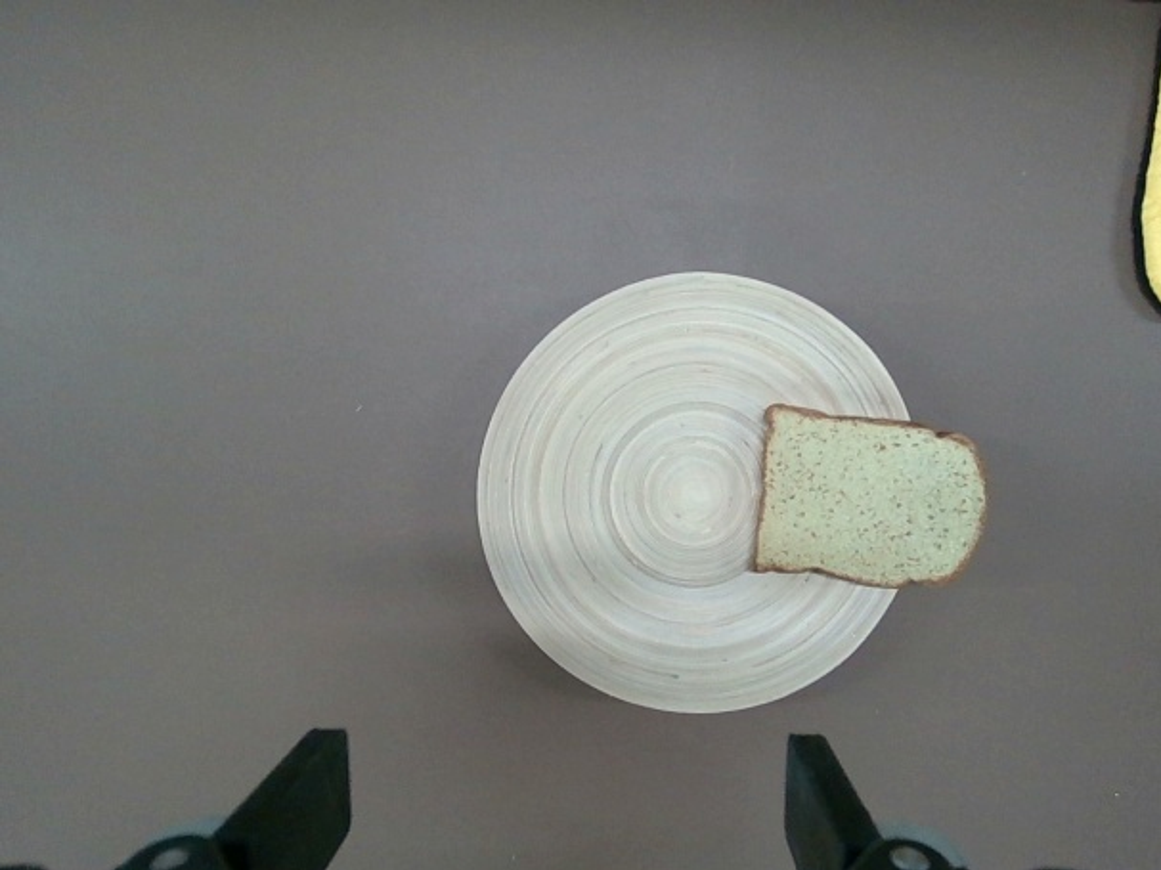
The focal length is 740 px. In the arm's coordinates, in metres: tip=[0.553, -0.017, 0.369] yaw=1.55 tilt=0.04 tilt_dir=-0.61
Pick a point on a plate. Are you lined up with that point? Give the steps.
Plate: at (618, 488)
Spot straight below the gripper: (615, 492)
Offset right in the image ~ 0.002 m
Offset up in the image ~ 0.003 m
Image right, in the arm's axes = (cos(yaw), sin(yaw)) = (cos(1.55), sin(1.55)) = (0.021, 1.000)
Image up, in the arm's axes = (-sin(yaw), cos(yaw)) = (-1.000, 0.021)
Move = offset right * image right + offset up * image up = 0.002 * (0.021, 1.000) + 0.003 * (-1.000, 0.021) = (-0.003, 0.002) m
Target = tip + move = (0.553, -0.017) + (-0.003, 0.002) = (0.550, -0.015) m
Length of the move = sqrt((-0.003)**2 + 0.002**2) = 0.004 m
Lined up (within 0.02 m)? 0.004 < 0.02, so yes
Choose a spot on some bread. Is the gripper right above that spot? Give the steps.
Bread: at (873, 501)
Spot straight below the gripper: (615, 492)
Offset right in the image ~ 0.167 m
Offset up in the image ~ -0.002 m
Image right, in the arm's axes = (cos(yaw), sin(yaw)) = (cos(1.55), sin(1.55)) = (0.021, 1.000)
Image up, in the arm's axes = (-sin(yaw), cos(yaw)) = (-1.000, 0.021)
Move = offset right * image right + offset up * image up = 0.167 * (0.021, 1.000) + (-0.002) * (-1.000, 0.021) = (0.006, 0.167) m
Target = tip + move = (0.553, -0.017) + (0.006, 0.167) = (0.559, 0.150) m
Length of the move = sqrt(0.006**2 + 0.167**2) = 0.167 m
Lined up (within 0.02 m)? 0.167 >= 0.02, so no
